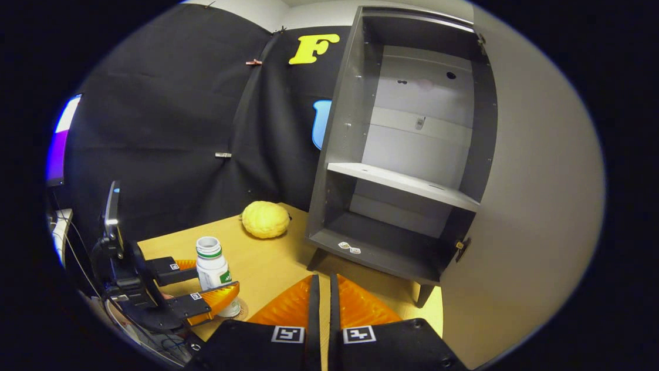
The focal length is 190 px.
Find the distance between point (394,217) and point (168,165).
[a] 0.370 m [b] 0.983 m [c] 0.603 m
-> [b]
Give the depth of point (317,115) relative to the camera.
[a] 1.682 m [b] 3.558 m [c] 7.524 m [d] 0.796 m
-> [d]
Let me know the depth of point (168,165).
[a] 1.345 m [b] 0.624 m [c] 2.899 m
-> [b]
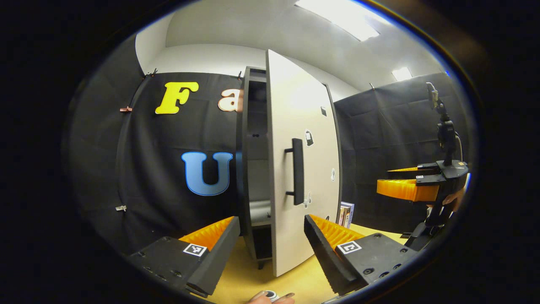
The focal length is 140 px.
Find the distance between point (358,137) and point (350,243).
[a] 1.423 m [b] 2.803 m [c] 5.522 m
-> [a]
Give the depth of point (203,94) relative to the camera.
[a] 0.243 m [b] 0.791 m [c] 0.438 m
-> [b]
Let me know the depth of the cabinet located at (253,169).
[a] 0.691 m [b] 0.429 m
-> [a]
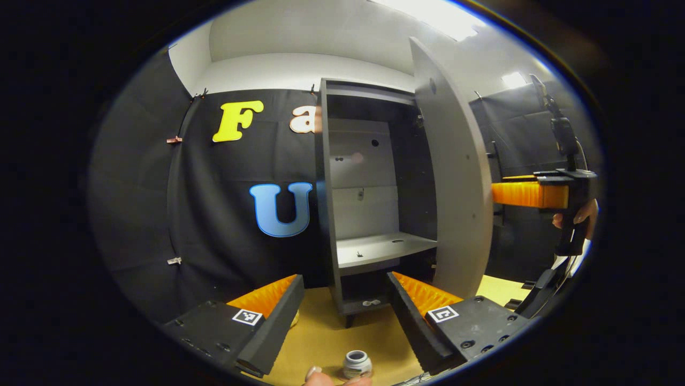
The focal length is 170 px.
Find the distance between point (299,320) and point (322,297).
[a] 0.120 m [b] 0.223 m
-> [b]
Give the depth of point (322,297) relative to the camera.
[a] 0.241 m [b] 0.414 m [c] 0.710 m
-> [c]
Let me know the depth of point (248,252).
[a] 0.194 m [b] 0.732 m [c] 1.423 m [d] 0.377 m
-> [b]
